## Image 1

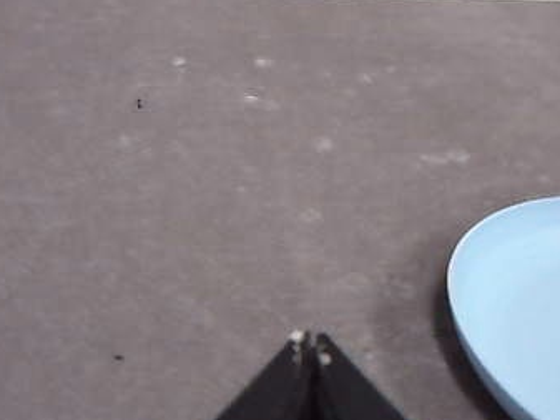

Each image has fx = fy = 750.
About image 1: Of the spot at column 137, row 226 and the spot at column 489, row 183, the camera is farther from the spot at column 489, row 183.
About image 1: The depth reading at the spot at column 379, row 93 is 559 millimeters.
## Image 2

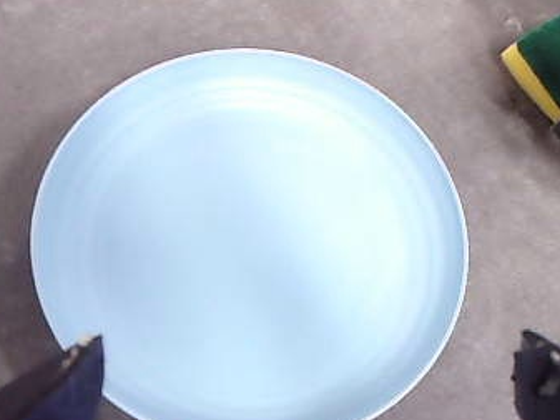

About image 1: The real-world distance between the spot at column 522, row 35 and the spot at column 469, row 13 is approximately 71 millimeters.
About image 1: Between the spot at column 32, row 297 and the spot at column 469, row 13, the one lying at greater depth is the spot at column 469, row 13.
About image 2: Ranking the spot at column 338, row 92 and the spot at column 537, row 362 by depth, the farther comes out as the spot at column 338, row 92.
